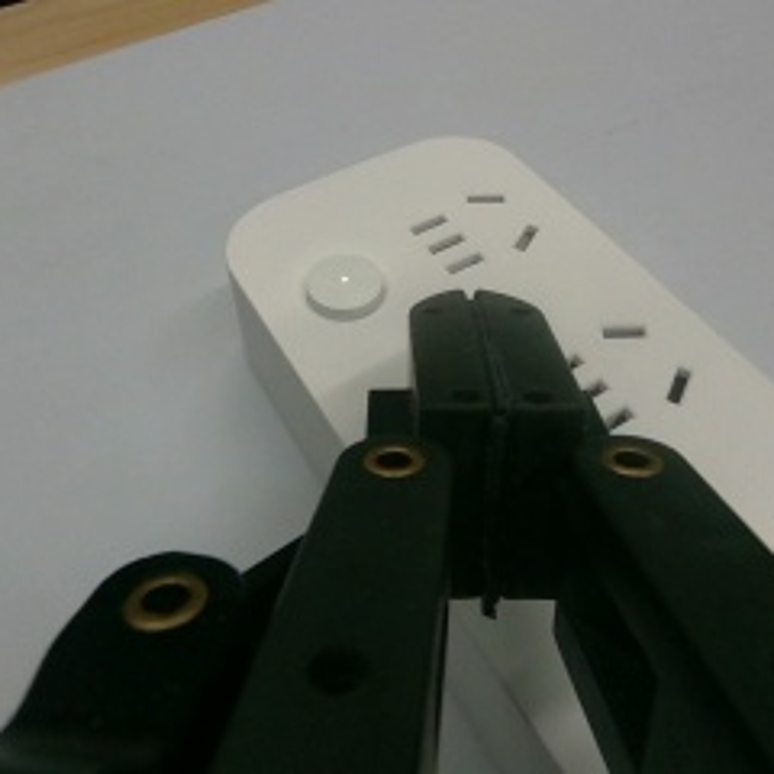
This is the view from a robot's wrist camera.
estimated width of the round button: 14 mm
